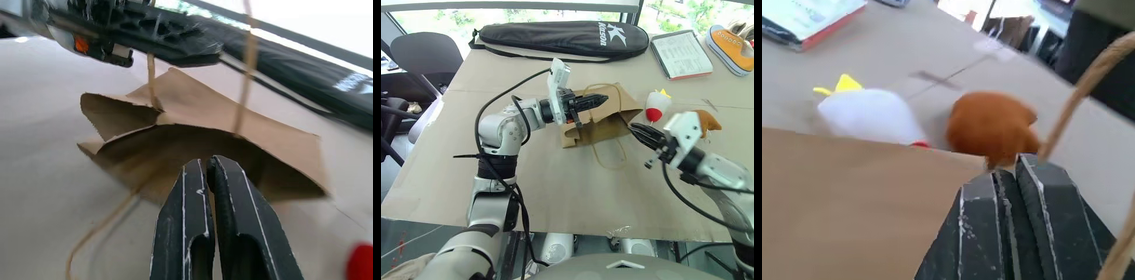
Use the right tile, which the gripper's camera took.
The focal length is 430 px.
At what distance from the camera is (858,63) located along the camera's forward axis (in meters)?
0.46

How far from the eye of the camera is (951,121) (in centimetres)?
38.1

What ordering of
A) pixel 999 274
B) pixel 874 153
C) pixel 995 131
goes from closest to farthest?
pixel 999 274 → pixel 874 153 → pixel 995 131

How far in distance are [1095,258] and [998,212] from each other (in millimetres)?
17

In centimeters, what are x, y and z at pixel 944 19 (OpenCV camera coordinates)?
(-0.7, -19.8, 71.3)

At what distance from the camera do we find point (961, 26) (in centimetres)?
71.7

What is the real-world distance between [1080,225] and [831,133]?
0.27 metres

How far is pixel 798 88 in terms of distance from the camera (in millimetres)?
370

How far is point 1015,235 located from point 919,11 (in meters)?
0.66

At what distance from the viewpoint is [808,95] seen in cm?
36.7

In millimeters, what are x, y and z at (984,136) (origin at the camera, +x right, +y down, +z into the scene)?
(30, -3, 365)

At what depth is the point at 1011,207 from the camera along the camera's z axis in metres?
0.07

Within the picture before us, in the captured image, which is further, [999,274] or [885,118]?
[885,118]

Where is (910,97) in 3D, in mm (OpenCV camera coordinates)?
(-38, -43, 440)

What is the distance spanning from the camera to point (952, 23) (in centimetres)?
71.6

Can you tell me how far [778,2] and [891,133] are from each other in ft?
0.73

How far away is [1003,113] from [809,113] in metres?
0.16

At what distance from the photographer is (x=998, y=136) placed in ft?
1.20

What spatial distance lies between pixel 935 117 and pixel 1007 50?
0.34 metres

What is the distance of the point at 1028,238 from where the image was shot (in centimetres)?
6.6

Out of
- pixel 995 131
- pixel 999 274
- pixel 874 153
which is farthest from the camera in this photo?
pixel 995 131

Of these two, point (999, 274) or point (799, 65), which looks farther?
point (799, 65)
